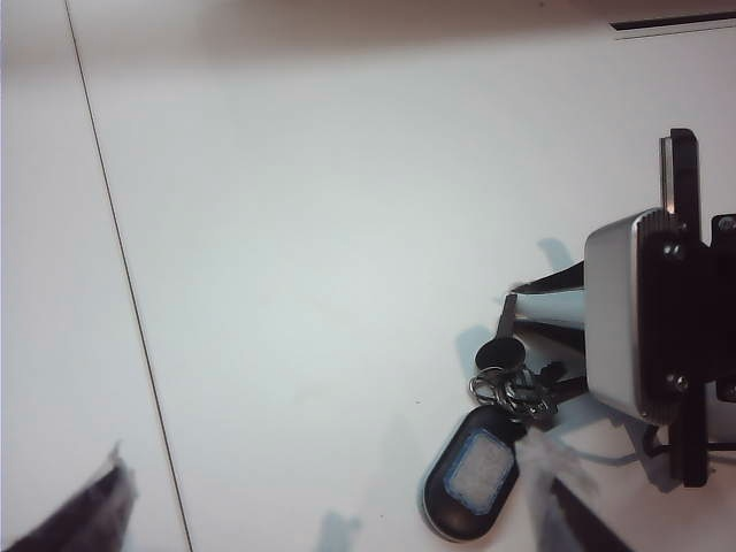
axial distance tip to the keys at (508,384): 155 millimeters.
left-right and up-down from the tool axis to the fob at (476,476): 54 millimeters to the right / 118 millimeters down.
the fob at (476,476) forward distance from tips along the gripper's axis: 103 millimeters.
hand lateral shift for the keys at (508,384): 79 millimeters to the right.
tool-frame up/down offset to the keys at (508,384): 109 millimeters down.
